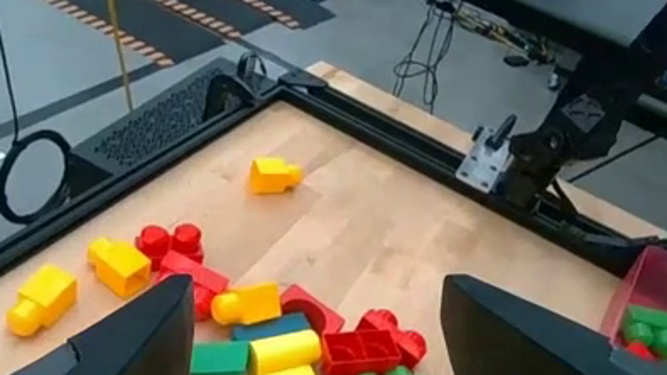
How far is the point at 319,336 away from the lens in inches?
19.02

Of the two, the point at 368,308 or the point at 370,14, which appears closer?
the point at 368,308

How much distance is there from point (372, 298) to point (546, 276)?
0.815ft

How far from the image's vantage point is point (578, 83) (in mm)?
714

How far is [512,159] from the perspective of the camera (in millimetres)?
841

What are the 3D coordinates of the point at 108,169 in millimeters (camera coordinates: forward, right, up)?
(988, -422, 34)

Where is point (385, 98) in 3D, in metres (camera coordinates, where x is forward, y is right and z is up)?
(0.928, 0.083, 0.145)

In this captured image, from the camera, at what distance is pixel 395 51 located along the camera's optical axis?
10.755 feet

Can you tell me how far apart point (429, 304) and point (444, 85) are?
2.65 m

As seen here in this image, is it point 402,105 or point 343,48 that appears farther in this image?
point 343,48

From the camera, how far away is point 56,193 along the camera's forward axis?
5.071ft

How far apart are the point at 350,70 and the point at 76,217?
2534 millimetres

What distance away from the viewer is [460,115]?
2.86m

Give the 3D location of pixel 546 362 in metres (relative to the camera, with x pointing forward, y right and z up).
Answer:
(0.075, 0.028, -0.023)

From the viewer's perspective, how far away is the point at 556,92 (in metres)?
3.47

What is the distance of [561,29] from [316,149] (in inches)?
25.87

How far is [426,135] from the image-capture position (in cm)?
84.3

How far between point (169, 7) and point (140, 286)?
2.74 meters

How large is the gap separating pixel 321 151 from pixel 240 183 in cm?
14.9

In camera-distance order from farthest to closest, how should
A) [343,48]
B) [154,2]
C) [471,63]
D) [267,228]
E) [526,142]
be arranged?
[471,63] → [343,48] → [154,2] → [526,142] → [267,228]

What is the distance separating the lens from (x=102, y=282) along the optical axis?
1.554 feet

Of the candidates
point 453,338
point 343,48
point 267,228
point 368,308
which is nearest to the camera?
point 453,338

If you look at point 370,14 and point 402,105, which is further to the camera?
point 370,14
